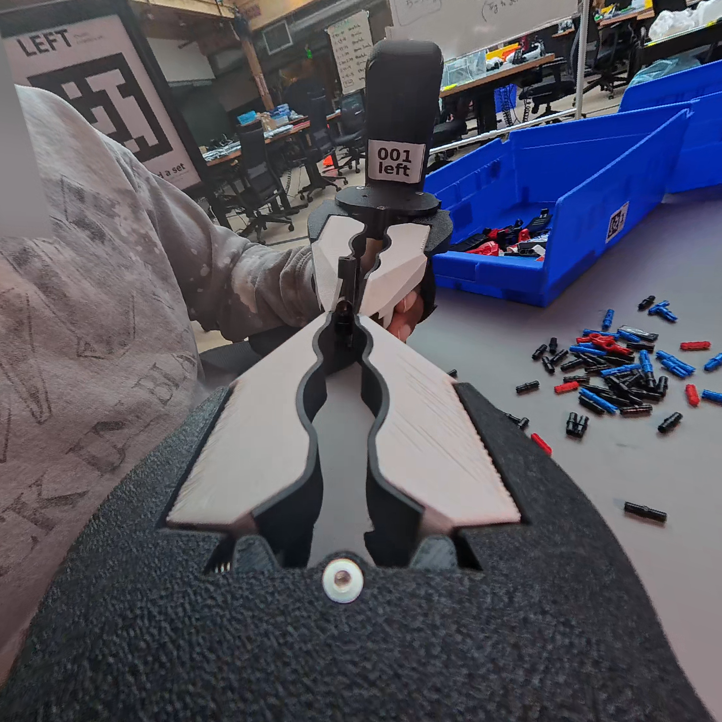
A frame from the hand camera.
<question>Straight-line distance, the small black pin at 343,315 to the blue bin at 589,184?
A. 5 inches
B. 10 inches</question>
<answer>B.</answer>
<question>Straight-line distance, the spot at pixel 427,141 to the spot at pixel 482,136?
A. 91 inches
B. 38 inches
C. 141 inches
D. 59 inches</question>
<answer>A.</answer>
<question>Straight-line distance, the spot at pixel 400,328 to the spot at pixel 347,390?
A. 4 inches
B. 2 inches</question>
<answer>A.</answer>
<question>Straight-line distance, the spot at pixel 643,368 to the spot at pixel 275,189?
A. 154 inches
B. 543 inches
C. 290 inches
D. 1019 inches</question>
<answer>A.</answer>
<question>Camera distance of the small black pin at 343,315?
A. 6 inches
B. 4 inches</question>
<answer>A.</answer>
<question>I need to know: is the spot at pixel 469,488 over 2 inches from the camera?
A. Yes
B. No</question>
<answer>A.</answer>
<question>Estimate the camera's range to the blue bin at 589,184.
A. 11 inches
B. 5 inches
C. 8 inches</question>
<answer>A.</answer>
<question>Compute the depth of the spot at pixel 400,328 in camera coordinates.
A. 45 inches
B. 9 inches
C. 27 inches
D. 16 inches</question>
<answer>B.</answer>
